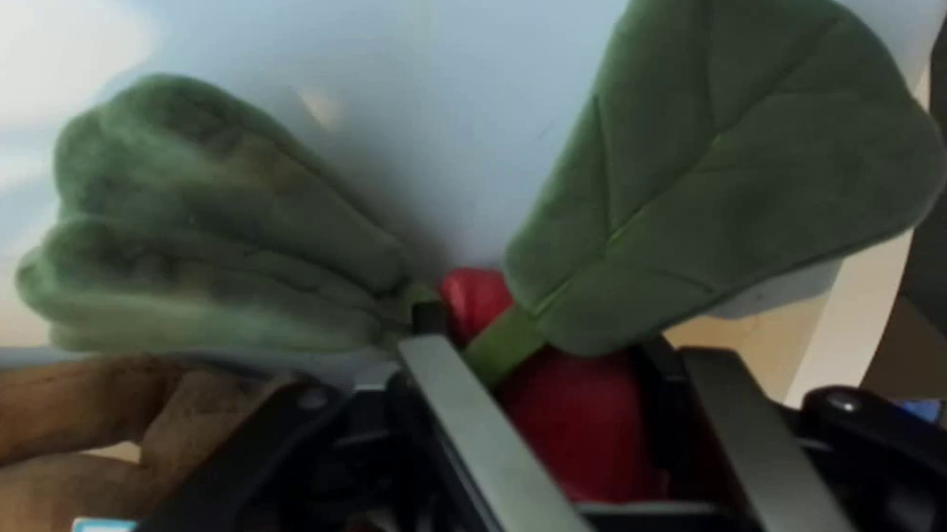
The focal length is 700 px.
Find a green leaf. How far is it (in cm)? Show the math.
Location: (753, 161)
Edge pixels: (665, 327), (833, 2)
Size in pixels = √((833 - 665)² + (327 - 2)²) = 366 px
True size ≈ 6.5 cm
Distance = focal length × true size / size in pixels = 700 × 6.5 / 366 = 12.4 cm
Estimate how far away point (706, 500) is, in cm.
10.9
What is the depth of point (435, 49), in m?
0.15
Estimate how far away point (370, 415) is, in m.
0.12
